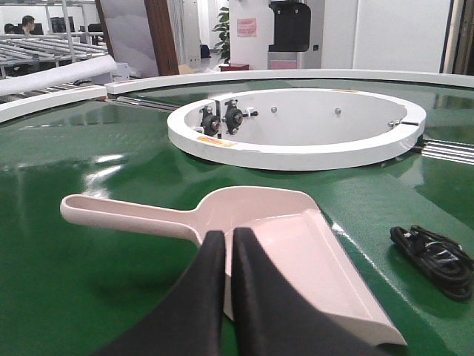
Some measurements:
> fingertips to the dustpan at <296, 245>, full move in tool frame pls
right 8.3 centimeters, down 17.3 centimeters, forward 25.3 centimeters
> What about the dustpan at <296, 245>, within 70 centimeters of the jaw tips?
yes
